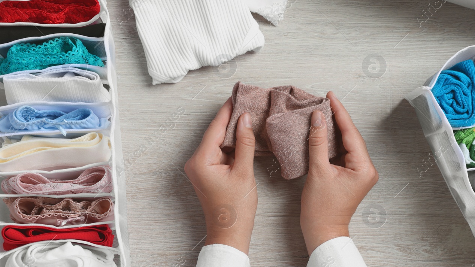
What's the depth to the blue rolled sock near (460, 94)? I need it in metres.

0.512 m

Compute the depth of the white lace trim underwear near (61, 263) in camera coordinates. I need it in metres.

0.483 m

